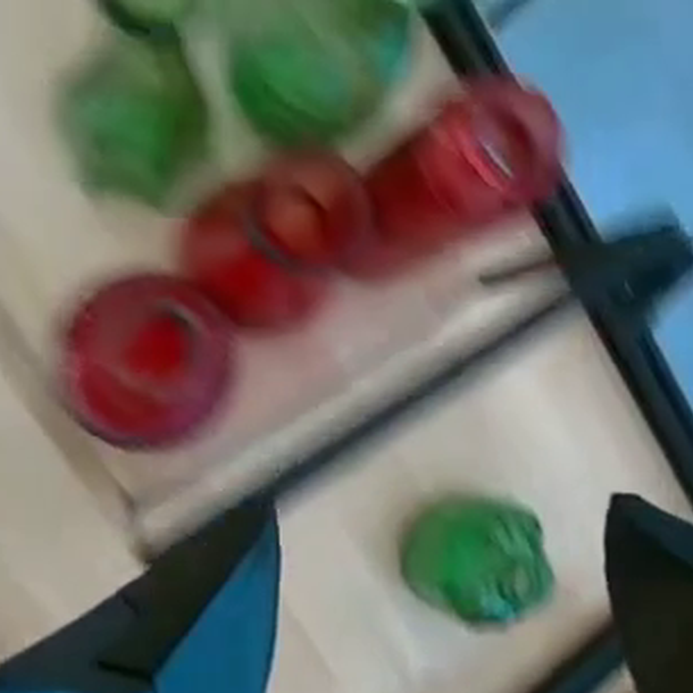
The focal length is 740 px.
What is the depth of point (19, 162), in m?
0.306
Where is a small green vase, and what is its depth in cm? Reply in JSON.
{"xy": [473, 560], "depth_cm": 36.6}
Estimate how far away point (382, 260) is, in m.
0.305
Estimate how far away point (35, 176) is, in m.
0.308
